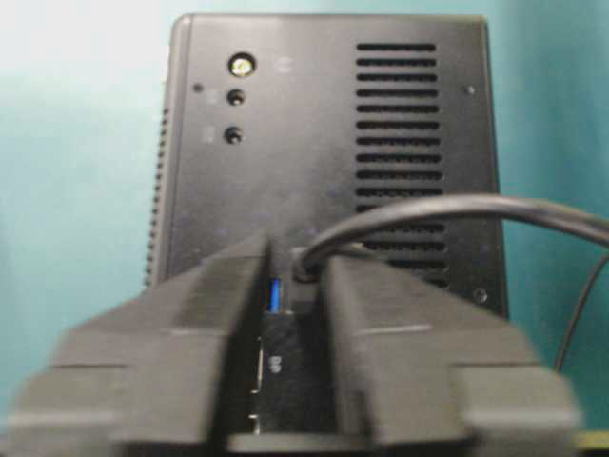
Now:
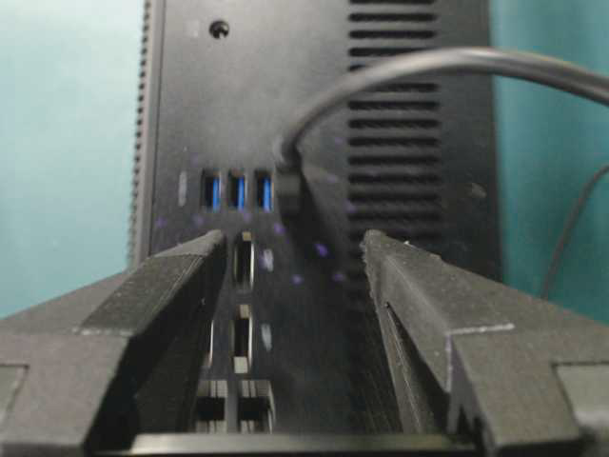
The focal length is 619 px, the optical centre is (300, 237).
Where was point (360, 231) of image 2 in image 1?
hidden
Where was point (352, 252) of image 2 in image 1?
hidden
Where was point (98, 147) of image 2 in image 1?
[112, 223]
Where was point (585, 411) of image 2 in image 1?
on the gripper
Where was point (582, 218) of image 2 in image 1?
[589, 308]
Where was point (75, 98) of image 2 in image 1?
[92, 175]
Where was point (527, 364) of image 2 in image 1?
on the gripper
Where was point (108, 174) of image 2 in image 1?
[121, 250]
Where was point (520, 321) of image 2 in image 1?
on the gripper
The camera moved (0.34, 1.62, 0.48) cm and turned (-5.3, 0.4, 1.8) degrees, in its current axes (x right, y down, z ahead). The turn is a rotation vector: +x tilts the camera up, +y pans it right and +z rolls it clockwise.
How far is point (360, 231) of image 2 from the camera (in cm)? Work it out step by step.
In image 1: hidden, so can't triangulate
Depth ≈ 20.8 cm
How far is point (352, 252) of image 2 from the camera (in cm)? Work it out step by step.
In image 1: hidden, so can't triangulate
Depth ≈ 20.6 cm
